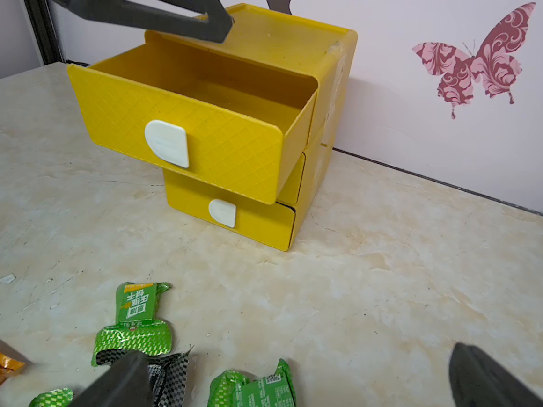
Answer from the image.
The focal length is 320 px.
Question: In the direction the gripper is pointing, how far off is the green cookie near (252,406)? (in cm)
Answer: 10.0cm

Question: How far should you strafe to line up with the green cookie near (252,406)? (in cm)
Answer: 4.4cm to the left

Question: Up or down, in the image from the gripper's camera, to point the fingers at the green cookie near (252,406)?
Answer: down

